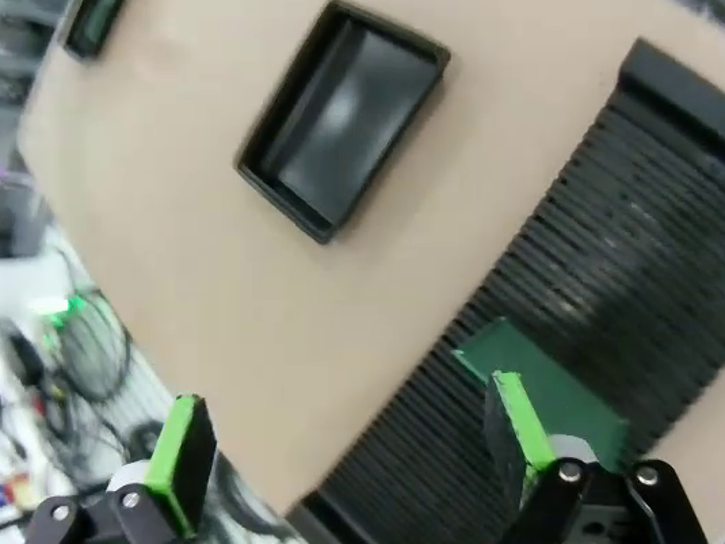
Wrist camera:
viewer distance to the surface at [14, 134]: 243.0cm
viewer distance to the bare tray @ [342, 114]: 42.6cm
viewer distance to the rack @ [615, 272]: 30.4cm
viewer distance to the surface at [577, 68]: 33.0cm
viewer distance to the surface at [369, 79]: 41.3cm
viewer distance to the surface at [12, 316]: 80.2cm
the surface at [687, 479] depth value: 29.1cm
